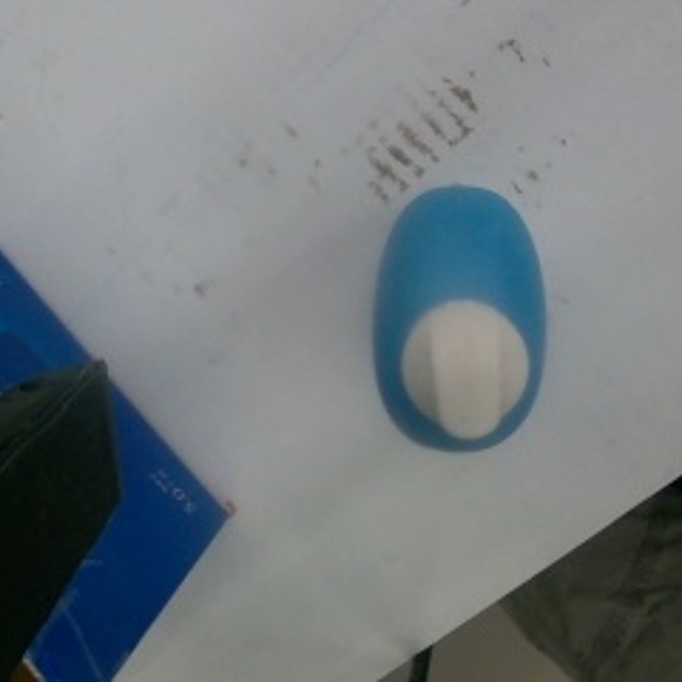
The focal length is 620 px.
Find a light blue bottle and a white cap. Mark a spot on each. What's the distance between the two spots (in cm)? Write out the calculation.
Light blue bottle: at (458, 299), depth ≈ 16.3 cm
White cap: at (464, 362), depth ≈ 15.5 cm
Gap in the image plane ≈ 1.6 cm
Depth gap = 16.3 − 15.5 = 0.8 cm
Total distance = √(gap in the image plane² + depth gap²) = √(1.6² + 0.8²) = 1.8 cm
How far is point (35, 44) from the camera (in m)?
0.347
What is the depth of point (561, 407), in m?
0.345
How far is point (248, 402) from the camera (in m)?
0.367
